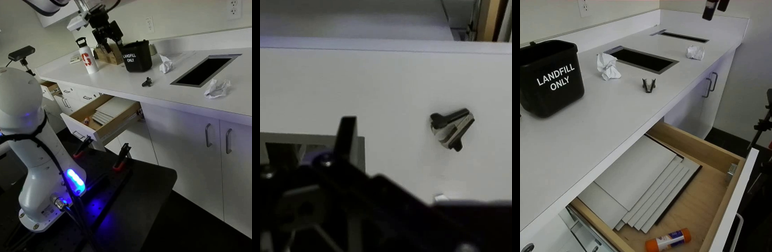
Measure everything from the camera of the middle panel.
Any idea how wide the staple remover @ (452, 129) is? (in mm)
49 mm, roughly.
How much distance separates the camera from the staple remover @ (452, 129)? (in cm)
The camera is 42.2 cm from the staple remover @ (452, 129).
